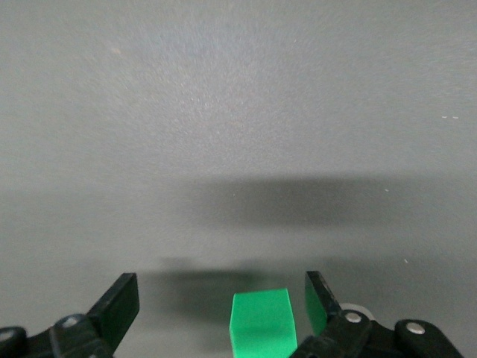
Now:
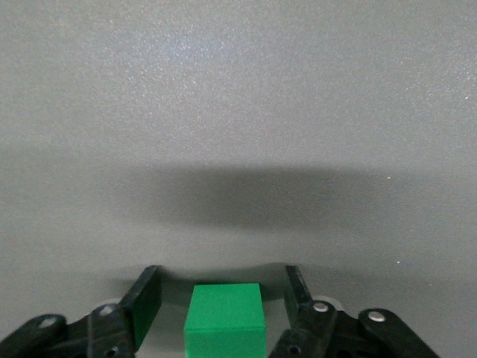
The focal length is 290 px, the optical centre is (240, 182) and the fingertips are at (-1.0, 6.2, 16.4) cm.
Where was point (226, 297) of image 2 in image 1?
[260, 302]
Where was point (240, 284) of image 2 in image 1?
[271, 291]
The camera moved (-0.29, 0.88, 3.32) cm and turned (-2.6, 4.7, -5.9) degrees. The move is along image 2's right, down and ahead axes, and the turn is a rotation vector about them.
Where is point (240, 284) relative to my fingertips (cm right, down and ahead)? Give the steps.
In image 1: (271, 291)
Lens distortion: small
Without the rotation = (271, 291) rotated by (2.6, -4.7, 5.9) degrees = (236, 277)
Disparity in y = 277 − 284 = -7 px, too small to triangulate
Depth by eye ≈ 14.9 cm
Right of the camera = (x − centre x) × depth ÷ focal length = (240 − 240) × 14.9 ÷ 290 = 0.0 cm
Down from the camera = (y − centre y) × depth ÷ focal length = (284 − 182) × 14.9 ÷ 290 = 5.2 cm
From the fingertips = (right, down, depth) − fingertips = (0.0, 5.2, 14.9) − (-1.0, 6.2, 16.4) = (1.0, -1.0, -1.5) cm
Would the fingertips close on that exact spot? maybe
